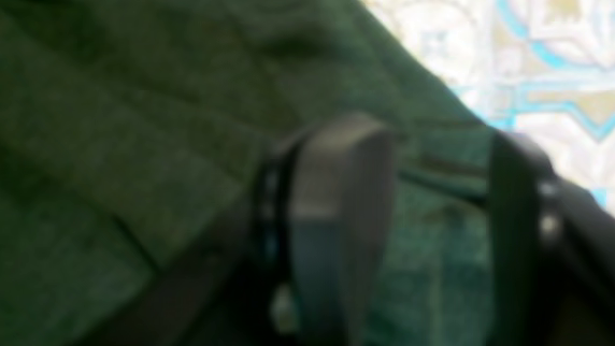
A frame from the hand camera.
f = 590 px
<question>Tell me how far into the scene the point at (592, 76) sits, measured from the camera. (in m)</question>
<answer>Approximately 0.205 m</answer>
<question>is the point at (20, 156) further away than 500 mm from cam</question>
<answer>No</answer>
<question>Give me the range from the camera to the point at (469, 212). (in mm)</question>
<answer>Approximately 191 mm</answer>
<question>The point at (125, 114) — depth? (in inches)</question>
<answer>Approximately 8.7 in</answer>
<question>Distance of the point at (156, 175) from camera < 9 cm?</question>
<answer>No</answer>
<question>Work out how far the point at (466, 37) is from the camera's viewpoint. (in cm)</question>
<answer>Approximately 20.9 cm</answer>
